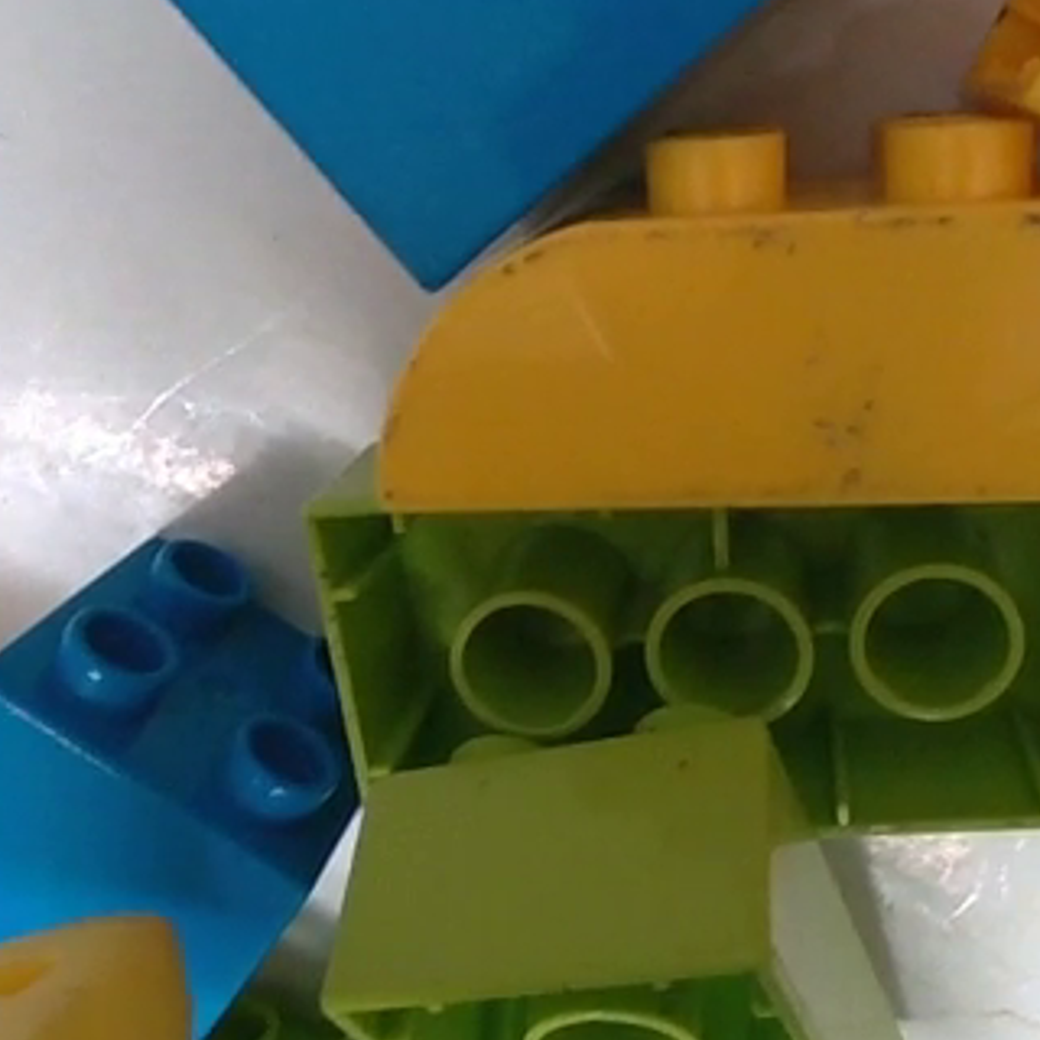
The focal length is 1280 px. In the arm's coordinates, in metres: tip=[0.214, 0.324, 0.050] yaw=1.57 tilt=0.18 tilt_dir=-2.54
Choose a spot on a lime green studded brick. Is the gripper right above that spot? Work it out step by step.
Lime green studded brick: at (940, 658)
Going straight down, the gripper lands at: (639, 983)
Offset right in the image ≈ 0.022 m
Offset up in the image ≈ 0.019 m
Image right, in the arm's axes = (cos(yaw), sin(yaw)) = (cos(1.57), sin(1.57)) = (0.001, 1.000)
Image up, in the arm's axes = (-sin(yaw), cos(yaw)) = (-1.000, 0.001)
Move = offset right * image right + offset up * image up = 0.022 * (0.001, 1.000) + 0.019 * (-1.000, 0.001) = (-0.019, 0.022) m
New position = tip + move = (0.214, 0.324) + (-0.019, 0.022) = (0.195, 0.346) m
Distance to move = sqrt((-0.019)^2 + 0.022^2) = 0.029 m
Lined up (within 0.02 m)? 0.029 >= 0.02, so no
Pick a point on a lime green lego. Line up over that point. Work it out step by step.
Lime green lego: at (602, 950)
Going straight down, the gripper lands at: (639, 983)
Offset right in the image ≈ -0.002 m
Offset up in the image ≈ 0.009 m
Image right, in the arm's axes = (cos(yaw), sin(yaw)) = (cos(1.57), sin(1.57)) = (0.001, 1.000)
Image up, in the arm's axes = (-sin(yaw), cos(yaw)) = (-1.000, 0.001)
Move = offset right * image right + offset up * image up = -0.002 * (0.001, 1.000) + 0.009 * (-1.000, 0.001) = (-0.009, -0.002) m
New position = tip + move = (0.214, 0.324) + (-0.009, -0.002) = (0.205, 0.322) m
Distance to move = sqrt((-0.009)^2 + (-0.002)^2) = 0.009 m
Lined up before the move (within 0.02 m)? 0.009 < 0.02, so yes
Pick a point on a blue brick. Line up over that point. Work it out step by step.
Blue brick: at (141, 755)
Going straight down, the gripper lands at: (639, 983)
Offset right in the image ≈ -0.041 m
Offset up in the image ≈ 0.012 m
Image right, in the arm's axes = (cos(yaw), sin(yaw)) = (cos(1.57), sin(1.57)) = (0.001, 1.000)
Image up, in the arm's axes = (-sin(yaw), cos(yaw)) = (-1.000, 0.001)
Move = offset right * image right + offset up * image up = -0.041 * (0.001, 1.000) + 0.012 * (-1.000, 0.001) = (-0.012, -0.041) m
New position = tip + move = (0.214, 0.324) + (-0.012, -0.041) = (0.202, 0.283) m
Distance to move = sqrt((-0.012)^2 + (-0.041)^2) = 0.043 m
Lined up before the move (within 0.02 m)? 0.043 >= 0.02, so no
